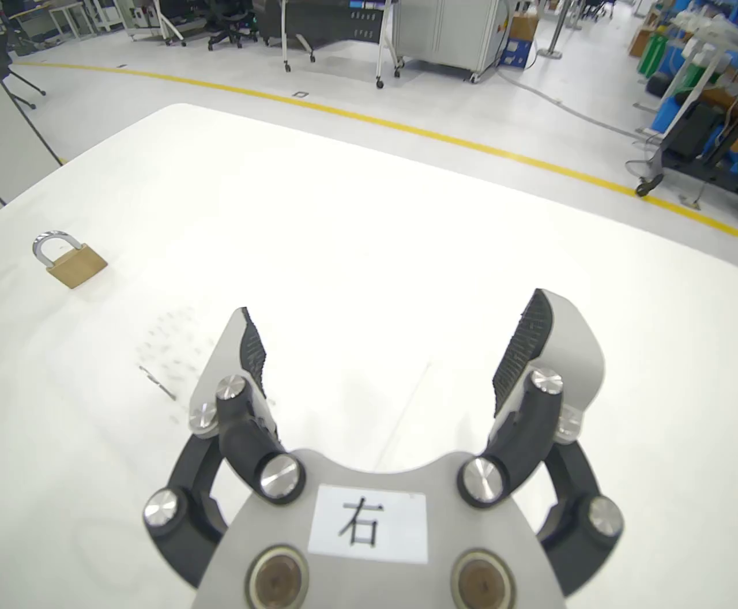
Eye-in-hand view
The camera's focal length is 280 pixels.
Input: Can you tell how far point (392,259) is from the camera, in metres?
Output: ~0.280 m
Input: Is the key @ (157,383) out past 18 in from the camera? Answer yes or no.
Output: no
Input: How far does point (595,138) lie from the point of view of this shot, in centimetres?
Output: ~170.2 cm
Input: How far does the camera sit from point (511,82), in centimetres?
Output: ~219.1 cm
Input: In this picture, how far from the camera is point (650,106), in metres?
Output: ~2.005 m
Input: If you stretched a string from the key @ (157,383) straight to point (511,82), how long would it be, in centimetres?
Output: ~298.5 cm
